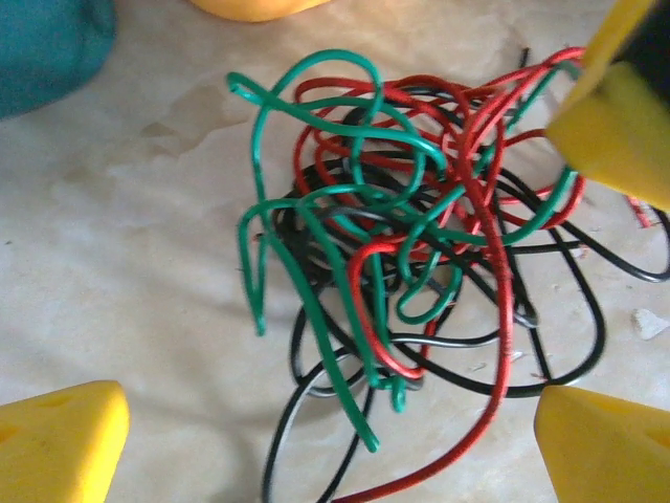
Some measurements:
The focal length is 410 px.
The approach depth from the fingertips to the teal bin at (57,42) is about 10.6 cm.
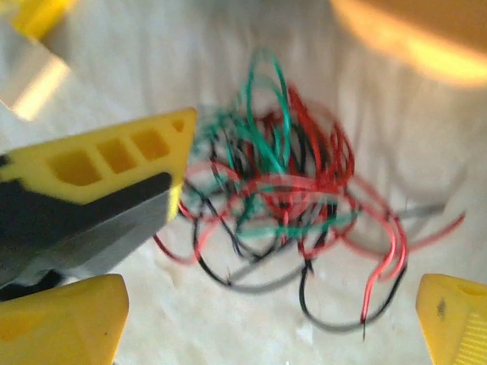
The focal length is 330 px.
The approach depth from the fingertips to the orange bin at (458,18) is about 18.4 cm.
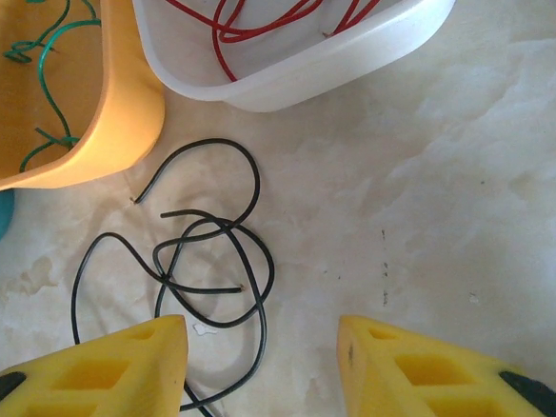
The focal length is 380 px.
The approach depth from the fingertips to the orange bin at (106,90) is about 13.2 cm.
